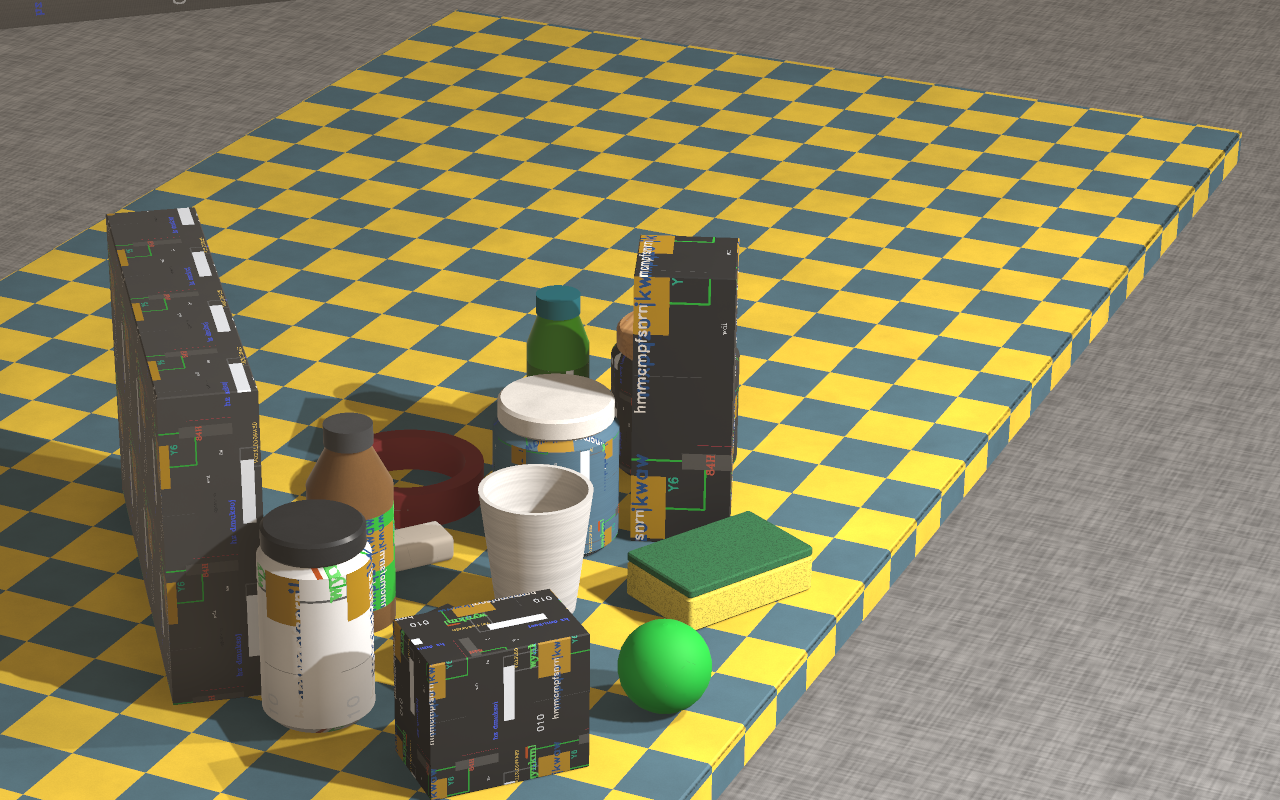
Compute the depth of the ball at 664,666 in camera coordinates.
A: 12.1 ft B: 5.9 ft
-> B
I want the depth gap: how far behind the jar at 315,615 is the surface at 600,377?
A: 1.6 ft B: 2.6 ft C: 4.1 ft D: 6.6 ft
-> A
The sponge at 719,570: less than 3 ft from camera?
A: Yes B: No
-> B
